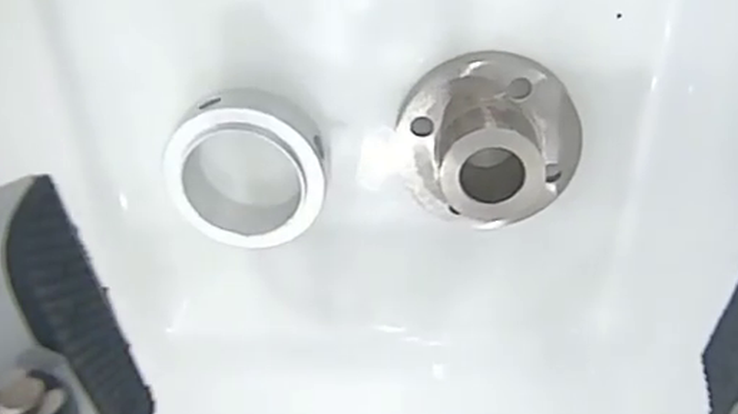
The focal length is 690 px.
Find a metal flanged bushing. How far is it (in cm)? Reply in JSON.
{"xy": [487, 129], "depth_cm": 18.4}
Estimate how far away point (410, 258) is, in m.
0.24
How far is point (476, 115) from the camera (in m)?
0.19
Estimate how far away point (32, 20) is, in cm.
19.5
